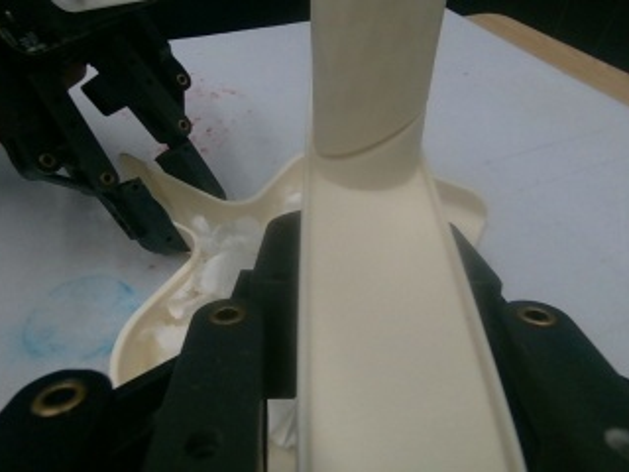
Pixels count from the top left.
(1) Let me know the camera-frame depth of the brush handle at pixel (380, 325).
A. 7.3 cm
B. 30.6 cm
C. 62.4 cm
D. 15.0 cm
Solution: A
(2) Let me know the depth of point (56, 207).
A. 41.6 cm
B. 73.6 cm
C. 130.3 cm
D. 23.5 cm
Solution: D
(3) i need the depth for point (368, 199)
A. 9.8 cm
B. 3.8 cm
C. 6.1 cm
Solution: A
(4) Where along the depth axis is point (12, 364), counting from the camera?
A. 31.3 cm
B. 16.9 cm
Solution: B
